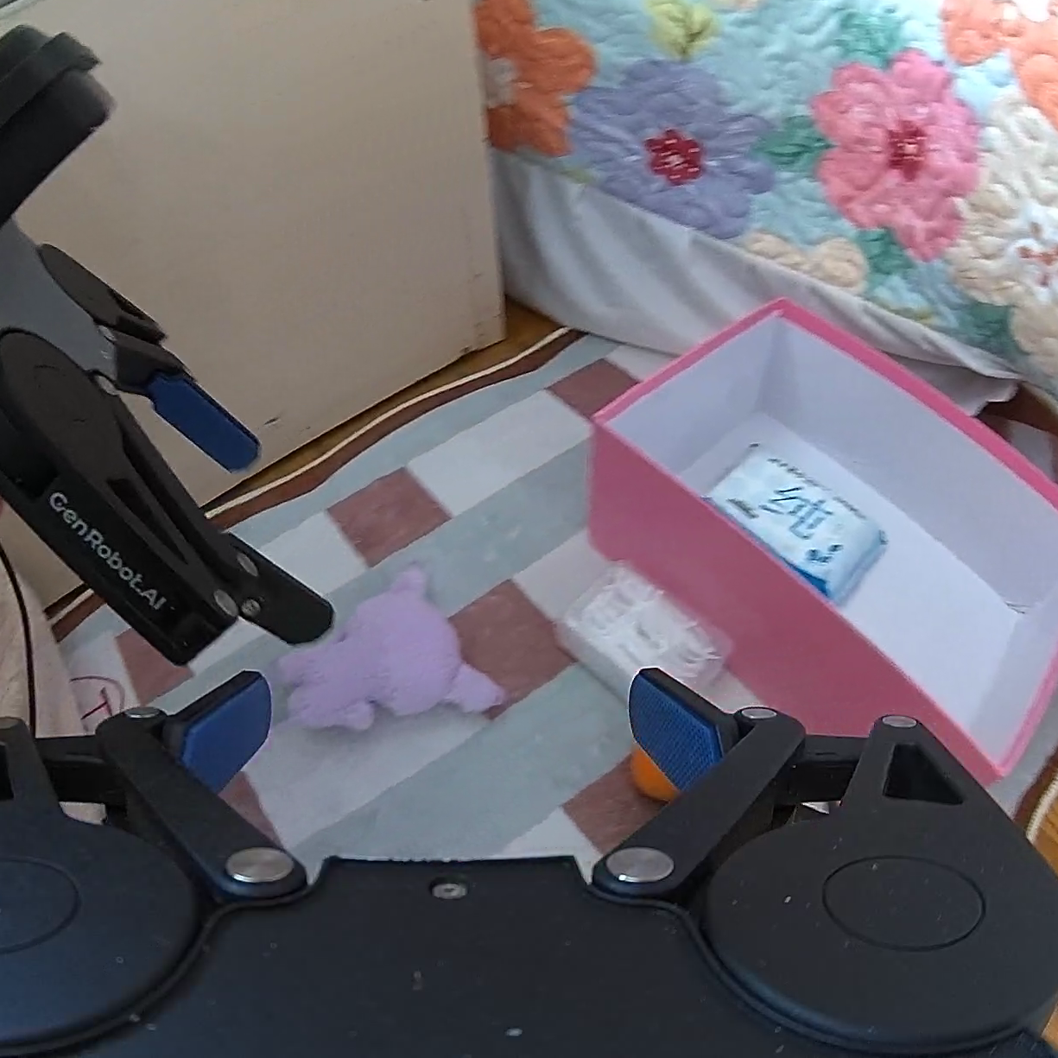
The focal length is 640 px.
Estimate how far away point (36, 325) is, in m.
0.137
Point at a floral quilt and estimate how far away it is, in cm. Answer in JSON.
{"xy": [910, 120], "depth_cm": 27.8}
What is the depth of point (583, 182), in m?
0.467
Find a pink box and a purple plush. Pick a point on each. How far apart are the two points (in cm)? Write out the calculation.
Pink box: at (959, 627), depth ~ 33.0 cm
Purple plush: at (397, 658), depth ~ 34.3 cm
Gap across the image ~ 37.3 cm
Depth gap = 34.3 - 33.0 = 1.3 cm
Straight-line distance = sqrt(gap across the image**2 + depth gap**2) = sqrt(37.3**2 + 1.3**2) = 37.3 cm
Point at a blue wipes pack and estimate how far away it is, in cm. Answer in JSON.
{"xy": [820, 533], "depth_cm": 37.0}
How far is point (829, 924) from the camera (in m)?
0.043
